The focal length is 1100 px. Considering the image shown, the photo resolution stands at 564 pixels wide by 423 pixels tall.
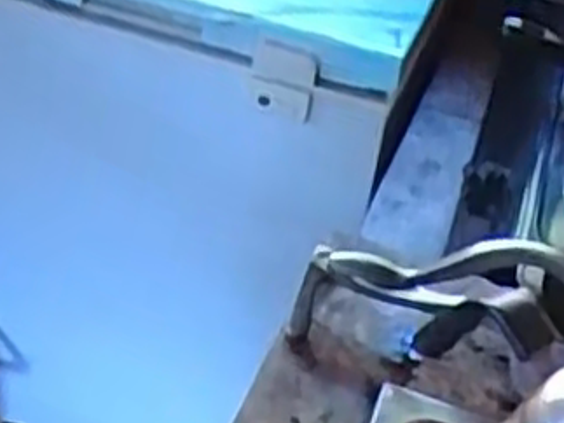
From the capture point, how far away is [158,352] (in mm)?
1559

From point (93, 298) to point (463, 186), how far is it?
65.9 cm

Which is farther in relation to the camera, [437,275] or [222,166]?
[222,166]

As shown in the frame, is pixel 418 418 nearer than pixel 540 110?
Yes

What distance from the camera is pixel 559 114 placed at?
1.206 metres

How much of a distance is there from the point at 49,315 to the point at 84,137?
0.323 meters

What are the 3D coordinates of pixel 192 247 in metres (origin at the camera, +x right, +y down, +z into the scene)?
(-0.113, 0.046, 1.429)

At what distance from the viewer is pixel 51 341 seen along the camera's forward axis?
63.40 inches

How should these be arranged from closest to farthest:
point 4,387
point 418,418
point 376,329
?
point 418,418
point 376,329
point 4,387

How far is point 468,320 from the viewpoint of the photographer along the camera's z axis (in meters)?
0.655

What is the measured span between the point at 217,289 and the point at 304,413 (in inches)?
28.81

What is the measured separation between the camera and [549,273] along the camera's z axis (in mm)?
722

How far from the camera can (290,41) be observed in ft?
3.850

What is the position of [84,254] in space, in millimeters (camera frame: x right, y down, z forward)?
(-260, 57, 1494)

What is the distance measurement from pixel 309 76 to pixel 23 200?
1.558 ft

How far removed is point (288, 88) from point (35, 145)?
374mm

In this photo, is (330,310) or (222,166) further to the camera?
(222,166)

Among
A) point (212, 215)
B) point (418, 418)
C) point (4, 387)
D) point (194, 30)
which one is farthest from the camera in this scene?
point (4, 387)

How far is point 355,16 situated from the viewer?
1265 mm

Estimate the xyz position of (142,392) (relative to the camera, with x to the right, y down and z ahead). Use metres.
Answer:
(-0.200, 0.260, 1.615)

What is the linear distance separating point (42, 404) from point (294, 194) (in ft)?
1.994

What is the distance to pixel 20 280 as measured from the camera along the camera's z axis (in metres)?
1.558

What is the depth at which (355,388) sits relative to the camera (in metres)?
0.750
